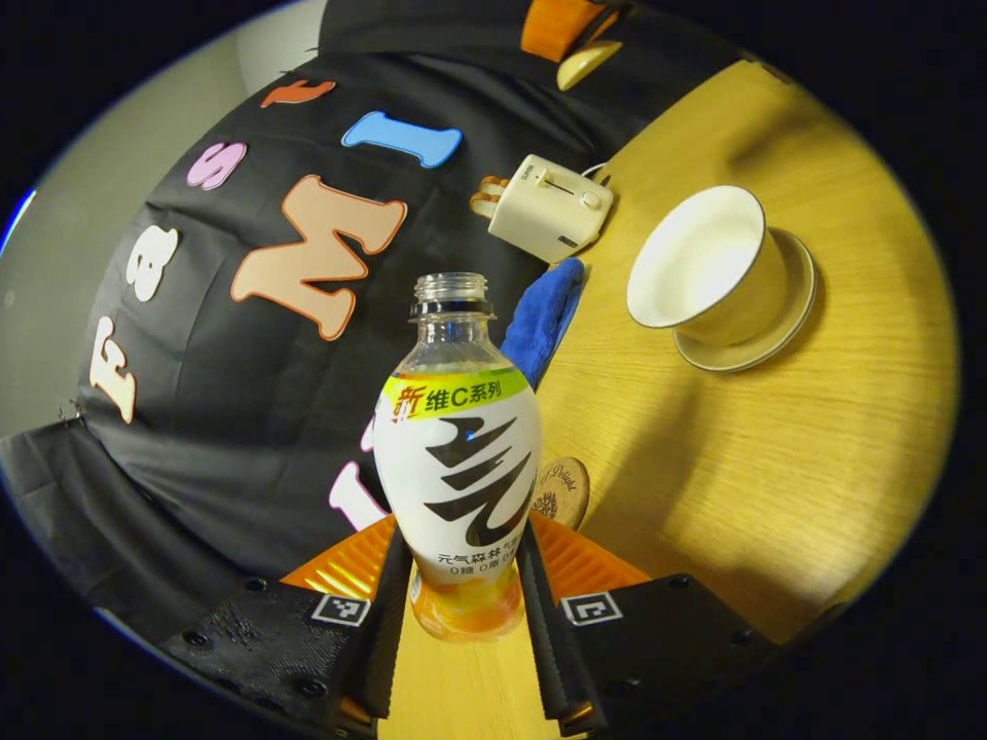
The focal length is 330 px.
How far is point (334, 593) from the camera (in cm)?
7.3
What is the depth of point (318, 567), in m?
0.085
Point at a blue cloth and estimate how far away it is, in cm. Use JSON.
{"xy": [545, 309], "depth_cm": 40.1}
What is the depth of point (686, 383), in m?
0.129
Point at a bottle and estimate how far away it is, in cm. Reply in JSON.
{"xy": [459, 438], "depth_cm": 8.9}
